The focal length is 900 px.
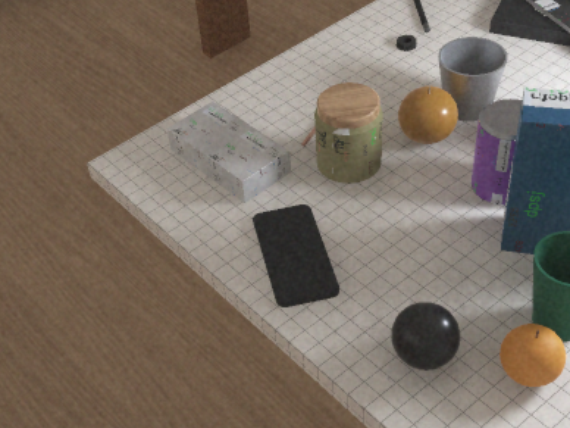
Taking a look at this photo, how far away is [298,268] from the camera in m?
1.040

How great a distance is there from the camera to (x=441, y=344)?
2.937ft

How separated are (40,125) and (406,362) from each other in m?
1.793

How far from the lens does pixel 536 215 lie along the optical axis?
100.2cm

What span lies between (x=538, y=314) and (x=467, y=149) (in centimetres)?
30.2

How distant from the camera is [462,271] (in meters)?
1.034

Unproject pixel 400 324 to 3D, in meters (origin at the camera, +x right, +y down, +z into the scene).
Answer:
(0.116, 0.111, 0.913)

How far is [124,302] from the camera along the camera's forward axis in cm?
199.3

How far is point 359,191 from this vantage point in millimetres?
1137

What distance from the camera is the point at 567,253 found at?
3.103 feet

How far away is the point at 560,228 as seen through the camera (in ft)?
3.307

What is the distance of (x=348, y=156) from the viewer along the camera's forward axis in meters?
1.110

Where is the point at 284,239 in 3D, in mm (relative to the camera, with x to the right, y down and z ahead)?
(-1, 30, 1075)

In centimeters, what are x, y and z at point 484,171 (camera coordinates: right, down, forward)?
(23.5, -5.0, 108.0)
